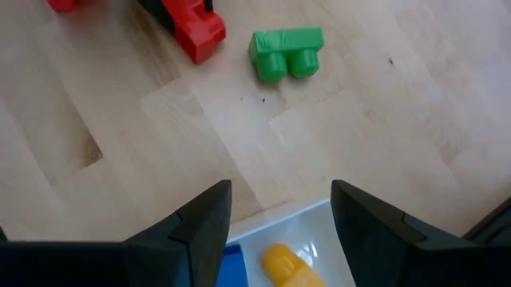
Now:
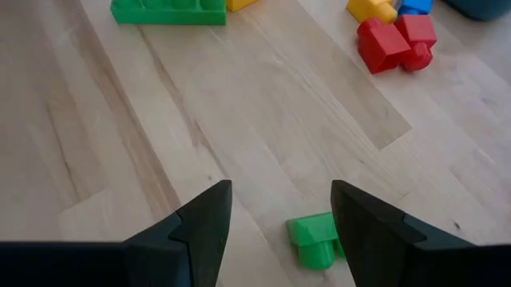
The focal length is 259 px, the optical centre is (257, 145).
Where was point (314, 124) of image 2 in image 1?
out of view
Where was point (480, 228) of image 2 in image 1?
[407, 63]
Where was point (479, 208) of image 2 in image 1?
[411, 48]
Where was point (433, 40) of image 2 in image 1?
out of view
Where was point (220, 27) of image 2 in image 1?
out of view
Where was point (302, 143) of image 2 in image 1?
out of view
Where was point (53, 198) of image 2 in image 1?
[23, 14]
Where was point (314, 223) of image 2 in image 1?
[270, 35]
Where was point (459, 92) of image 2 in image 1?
out of view
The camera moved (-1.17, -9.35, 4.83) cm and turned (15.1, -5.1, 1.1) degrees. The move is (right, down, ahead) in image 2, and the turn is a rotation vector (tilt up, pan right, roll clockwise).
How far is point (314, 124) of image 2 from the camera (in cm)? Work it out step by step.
Match in image 1: out of view, so can't triangulate
Depth ≈ 26.0 cm
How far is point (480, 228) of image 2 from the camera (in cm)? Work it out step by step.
Match in image 1: (407, 63)
Lens distortion: small
With the camera's turn undone = (407, 63) rotated by (-15.1, 5.1, -1.1) degrees = (430, 128)
Disparity in y = 128 − 228 = -100 px
Pixels from centre = 128 − 145 = -17 px
Depth = (focal length × move down − pixels from centre × move ahead) / disparity = (259 × (-9.35) − (-17) × 4.83) / (-100) = (-2421.65 − (-82.11)) / (-100) = -2339.54 / (-100) = 23.4 cm
